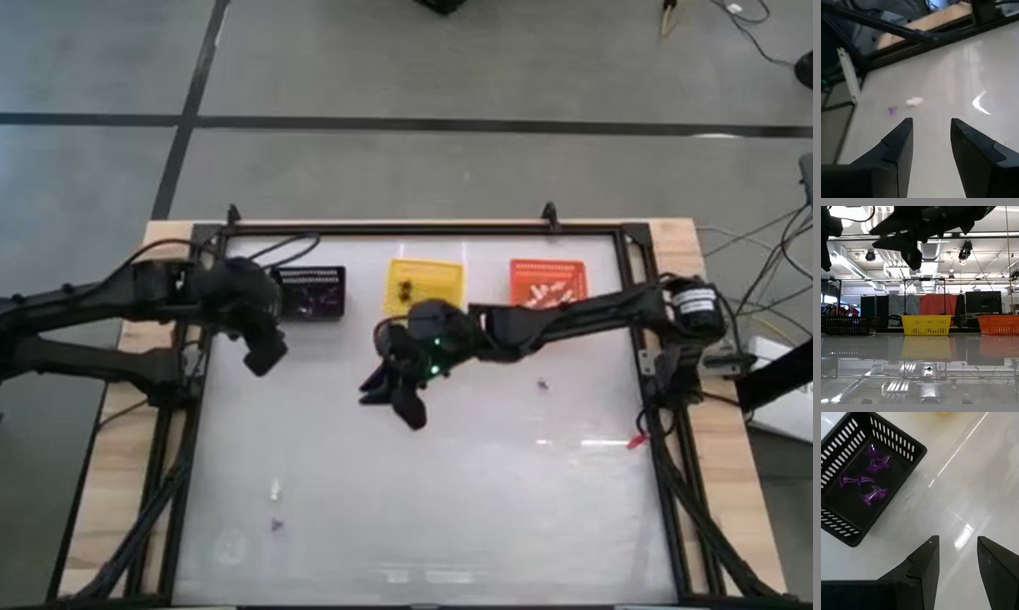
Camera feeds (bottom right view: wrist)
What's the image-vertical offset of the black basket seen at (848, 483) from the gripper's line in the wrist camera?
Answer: up by 0.6 centimeters
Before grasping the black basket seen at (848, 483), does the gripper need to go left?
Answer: yes
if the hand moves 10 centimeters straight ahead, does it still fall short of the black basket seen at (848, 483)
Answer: yes
